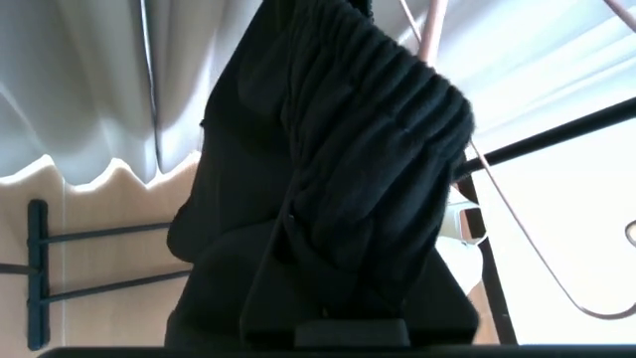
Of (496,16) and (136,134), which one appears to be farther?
(136,134)

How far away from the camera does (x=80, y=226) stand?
1020 mm

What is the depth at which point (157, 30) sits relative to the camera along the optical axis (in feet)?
1.672

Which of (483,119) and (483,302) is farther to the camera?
(483,302)

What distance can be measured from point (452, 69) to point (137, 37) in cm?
72.2

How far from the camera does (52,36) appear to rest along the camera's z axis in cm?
50.3

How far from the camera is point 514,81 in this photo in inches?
38.89

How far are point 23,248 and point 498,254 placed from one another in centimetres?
185.7

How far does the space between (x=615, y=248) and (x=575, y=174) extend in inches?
11.52

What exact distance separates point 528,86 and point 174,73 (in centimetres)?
106.2

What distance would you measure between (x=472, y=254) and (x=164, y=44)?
3.648 ft

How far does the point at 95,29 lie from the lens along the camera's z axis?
1.638ft

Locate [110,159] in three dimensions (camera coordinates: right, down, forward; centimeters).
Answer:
(-65.0, -6.1, 103.2)

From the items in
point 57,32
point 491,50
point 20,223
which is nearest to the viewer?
point 57,32

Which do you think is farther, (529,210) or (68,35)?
(529,210)

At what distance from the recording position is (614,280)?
116.3cm

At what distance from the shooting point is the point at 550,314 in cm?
136.2

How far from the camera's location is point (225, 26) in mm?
580

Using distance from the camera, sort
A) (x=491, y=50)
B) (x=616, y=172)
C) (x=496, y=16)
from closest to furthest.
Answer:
(x=496, y=16) < (x=491, y=50) < (x=616, y=172)

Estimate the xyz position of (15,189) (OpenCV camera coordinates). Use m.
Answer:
(-0.910, 0.033, 0.982)

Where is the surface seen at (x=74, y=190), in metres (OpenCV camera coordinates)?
(-0.777, 0.038, 1.042)

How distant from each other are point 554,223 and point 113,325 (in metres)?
1.666

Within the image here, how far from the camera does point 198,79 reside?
2.284ft
